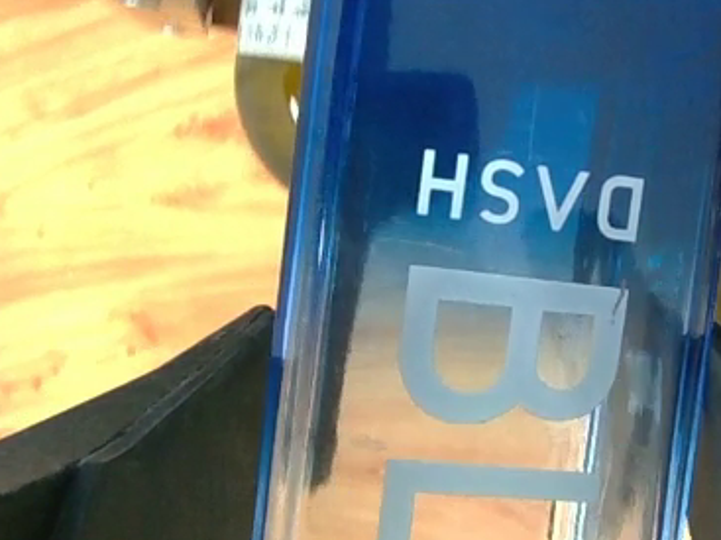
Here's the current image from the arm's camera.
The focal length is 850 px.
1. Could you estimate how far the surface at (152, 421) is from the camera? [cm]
9.8
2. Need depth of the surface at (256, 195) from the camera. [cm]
47.8
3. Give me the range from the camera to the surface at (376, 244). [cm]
11.2
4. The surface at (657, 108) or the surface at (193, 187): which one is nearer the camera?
surface at (657, 108)
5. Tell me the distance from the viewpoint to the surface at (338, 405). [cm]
11.5
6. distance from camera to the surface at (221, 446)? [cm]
11.5
